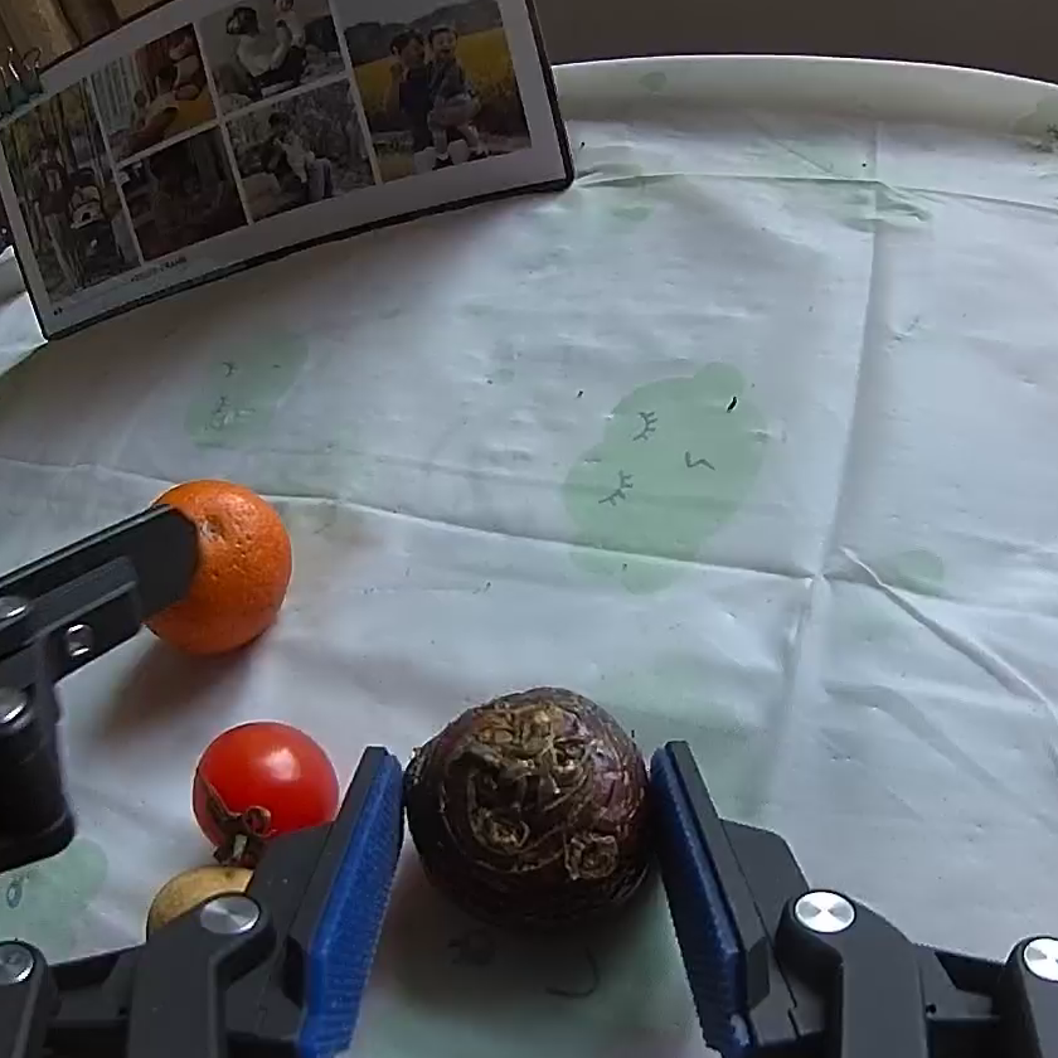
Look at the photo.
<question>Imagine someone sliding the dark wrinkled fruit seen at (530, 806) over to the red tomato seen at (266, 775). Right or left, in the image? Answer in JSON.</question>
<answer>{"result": "left"}</answer>
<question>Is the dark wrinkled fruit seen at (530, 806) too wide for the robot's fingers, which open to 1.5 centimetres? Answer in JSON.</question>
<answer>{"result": true}</answer>
